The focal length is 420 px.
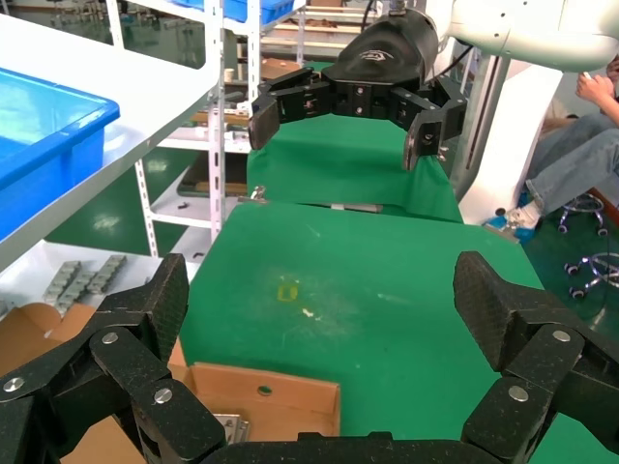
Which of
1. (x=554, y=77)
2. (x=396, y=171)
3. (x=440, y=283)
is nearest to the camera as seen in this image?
(x=440, y=283)

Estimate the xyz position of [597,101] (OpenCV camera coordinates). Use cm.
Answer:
(112.8, -51.5, 169.3)

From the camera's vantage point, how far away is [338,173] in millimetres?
1373

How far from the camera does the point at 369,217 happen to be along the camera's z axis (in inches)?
36.05

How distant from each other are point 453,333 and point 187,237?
4.851 ft

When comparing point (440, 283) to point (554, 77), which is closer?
point (440, 283)

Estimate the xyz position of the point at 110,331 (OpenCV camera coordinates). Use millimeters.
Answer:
(-50, 25, 104)

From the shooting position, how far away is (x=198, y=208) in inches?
63.32

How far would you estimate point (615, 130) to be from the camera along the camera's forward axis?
1.68 metres

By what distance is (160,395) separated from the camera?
0.08 metres

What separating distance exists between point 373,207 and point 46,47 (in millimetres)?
1025

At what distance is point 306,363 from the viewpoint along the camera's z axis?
57.4 centimetres

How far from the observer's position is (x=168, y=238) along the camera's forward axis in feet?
6.47

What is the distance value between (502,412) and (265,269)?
67.2 centimetres

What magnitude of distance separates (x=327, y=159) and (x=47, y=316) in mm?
1009

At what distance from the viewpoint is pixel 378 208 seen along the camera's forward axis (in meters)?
1.42

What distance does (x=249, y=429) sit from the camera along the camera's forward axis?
1.553 ft

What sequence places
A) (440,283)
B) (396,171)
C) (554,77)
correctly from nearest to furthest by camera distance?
(440,283), (396,171), (554,77)

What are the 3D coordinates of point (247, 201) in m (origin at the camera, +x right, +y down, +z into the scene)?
(-0.140, -0.068, 0.942)

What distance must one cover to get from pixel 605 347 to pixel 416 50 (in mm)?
302

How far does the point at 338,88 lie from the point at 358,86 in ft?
0.05

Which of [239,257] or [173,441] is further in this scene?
[239,257]

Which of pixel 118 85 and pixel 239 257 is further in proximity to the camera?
pixel 239 257
